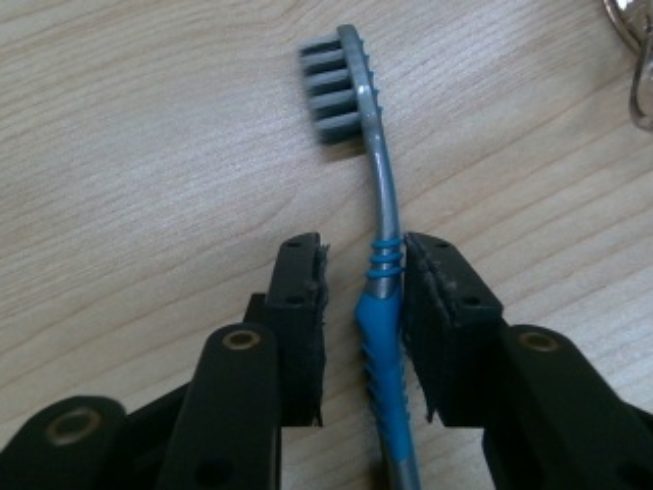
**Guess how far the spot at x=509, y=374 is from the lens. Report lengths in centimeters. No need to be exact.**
7 centimeters or so.

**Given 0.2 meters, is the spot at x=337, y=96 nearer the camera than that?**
yep

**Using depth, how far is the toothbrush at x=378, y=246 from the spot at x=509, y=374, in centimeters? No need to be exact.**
I'd say 4 centimeters.

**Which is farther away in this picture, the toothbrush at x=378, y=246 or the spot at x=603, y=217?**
Looks like the spot at x=603, y=217.

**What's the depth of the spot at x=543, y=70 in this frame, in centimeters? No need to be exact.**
Roughly 12 centimeters.

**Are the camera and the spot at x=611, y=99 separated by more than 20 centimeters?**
nope

